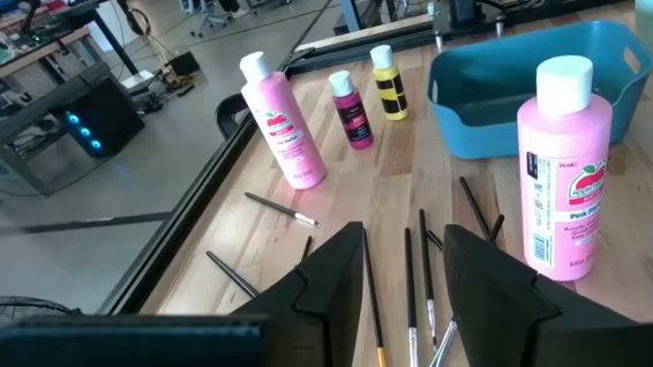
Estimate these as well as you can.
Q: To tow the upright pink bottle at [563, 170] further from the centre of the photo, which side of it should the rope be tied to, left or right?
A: right
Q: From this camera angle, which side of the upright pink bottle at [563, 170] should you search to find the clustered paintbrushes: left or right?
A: left
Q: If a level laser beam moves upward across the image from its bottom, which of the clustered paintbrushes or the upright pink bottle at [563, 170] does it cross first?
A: the clustered paintbrushes
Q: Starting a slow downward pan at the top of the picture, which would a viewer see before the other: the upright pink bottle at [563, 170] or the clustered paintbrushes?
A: the upright pink bottle
